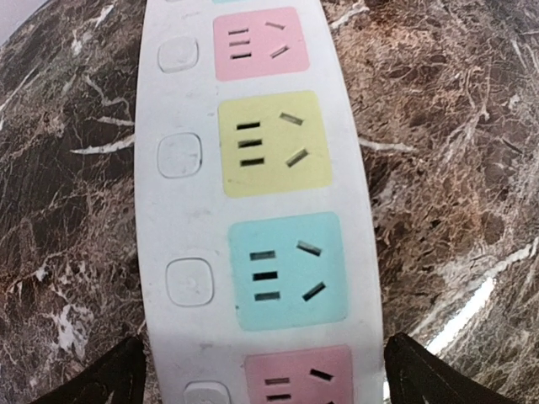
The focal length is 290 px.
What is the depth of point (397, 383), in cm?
8.1
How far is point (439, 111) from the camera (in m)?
0.120
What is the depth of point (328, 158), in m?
0.089
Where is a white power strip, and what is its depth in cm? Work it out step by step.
Position in the image: (257, 252)
Endpoints: (136, 208), (367, 196)
Size in pixels = sqrt((367 - 136)^2 + (208 - 196)^2) = 231 px
Physical size ≈ 7.5 cm
Distance from the camera = focal length * physical size / size in pixels = 290 * 7.5 / 231 = 9.4 cm
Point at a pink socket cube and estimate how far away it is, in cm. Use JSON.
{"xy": [258, 44], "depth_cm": 9.7}
